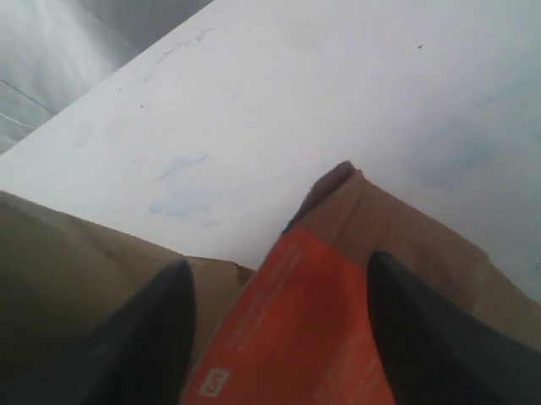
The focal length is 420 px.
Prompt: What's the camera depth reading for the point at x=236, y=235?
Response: Roughly 32.3 centimeters.

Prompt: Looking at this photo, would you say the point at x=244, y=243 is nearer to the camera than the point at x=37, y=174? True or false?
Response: True

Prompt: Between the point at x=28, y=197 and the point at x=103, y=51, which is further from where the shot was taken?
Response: That's the point at x=103, y=51.

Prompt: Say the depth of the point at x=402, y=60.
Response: Roughly 32.5 centimeters.

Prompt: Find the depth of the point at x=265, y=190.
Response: It's 32.9 centimeters away.

